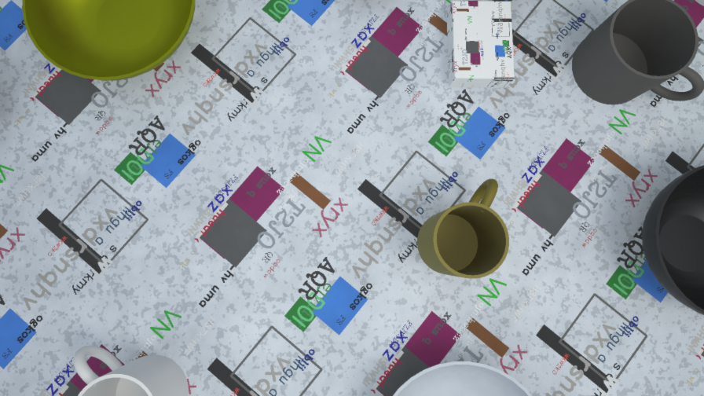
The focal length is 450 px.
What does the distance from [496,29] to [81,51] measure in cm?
46.6

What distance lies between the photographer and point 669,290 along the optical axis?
0.438 meters

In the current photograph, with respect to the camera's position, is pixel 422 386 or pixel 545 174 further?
pixel 545 174

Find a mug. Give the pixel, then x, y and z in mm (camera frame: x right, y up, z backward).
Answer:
[466,237], at (126, -44, -491)

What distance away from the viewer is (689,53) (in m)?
0.453

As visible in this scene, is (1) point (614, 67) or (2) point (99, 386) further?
(1) point (614, 67)

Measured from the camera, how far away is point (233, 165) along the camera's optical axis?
0.501m

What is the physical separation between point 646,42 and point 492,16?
18.2 cm

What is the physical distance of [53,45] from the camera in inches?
19.12

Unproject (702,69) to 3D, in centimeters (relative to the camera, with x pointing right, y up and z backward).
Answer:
(41.2, 15.1, -52.6)

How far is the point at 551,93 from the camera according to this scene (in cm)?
51.9

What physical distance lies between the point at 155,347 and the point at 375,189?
11.41 inches

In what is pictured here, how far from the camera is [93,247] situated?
0.487 metres

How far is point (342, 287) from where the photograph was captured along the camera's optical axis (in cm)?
48.6

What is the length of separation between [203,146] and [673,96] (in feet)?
1.719

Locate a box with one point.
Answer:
(480, 44)

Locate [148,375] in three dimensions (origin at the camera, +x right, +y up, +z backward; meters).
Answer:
(-0.188, -0.164, -0.412)

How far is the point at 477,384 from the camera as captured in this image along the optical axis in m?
0.462

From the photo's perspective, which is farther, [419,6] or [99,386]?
[419,6]
